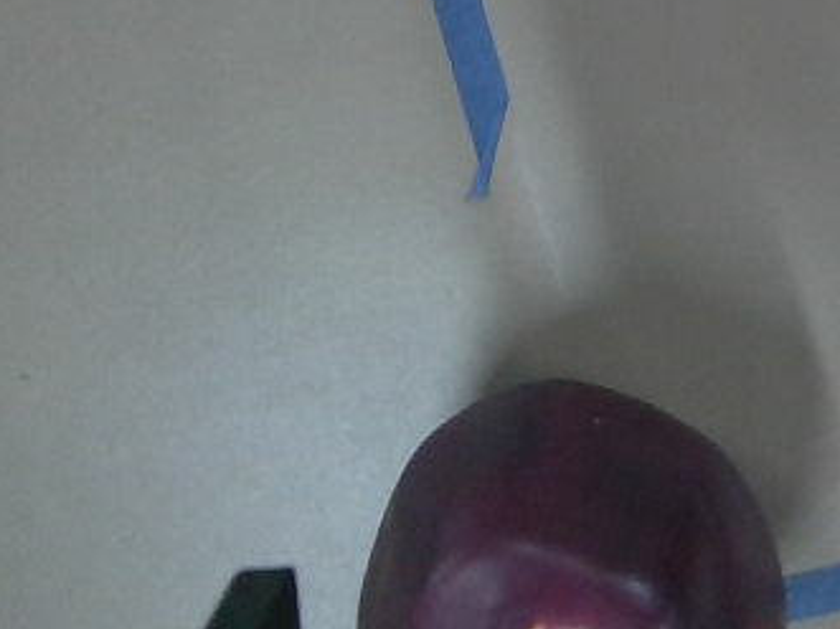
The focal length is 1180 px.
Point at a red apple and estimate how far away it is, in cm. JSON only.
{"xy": [572, 592], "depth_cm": 18.5}
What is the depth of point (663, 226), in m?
0.243
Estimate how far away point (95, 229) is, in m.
0.253
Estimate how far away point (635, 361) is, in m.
0.246
